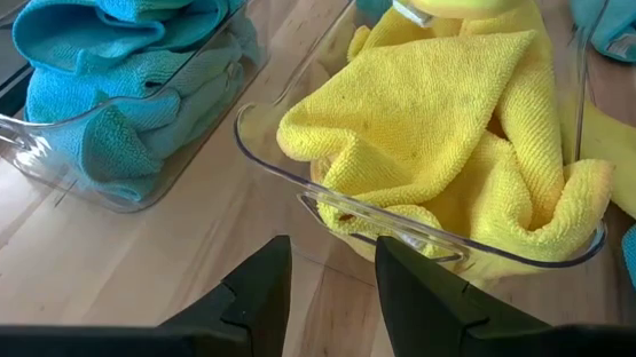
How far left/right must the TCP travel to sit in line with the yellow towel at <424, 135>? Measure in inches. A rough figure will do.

right: 2 in

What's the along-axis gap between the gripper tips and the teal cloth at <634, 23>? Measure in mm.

302 mm

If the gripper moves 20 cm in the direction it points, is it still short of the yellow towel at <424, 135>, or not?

no

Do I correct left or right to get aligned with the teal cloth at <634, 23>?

right

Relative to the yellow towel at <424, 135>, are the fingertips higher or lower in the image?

lower

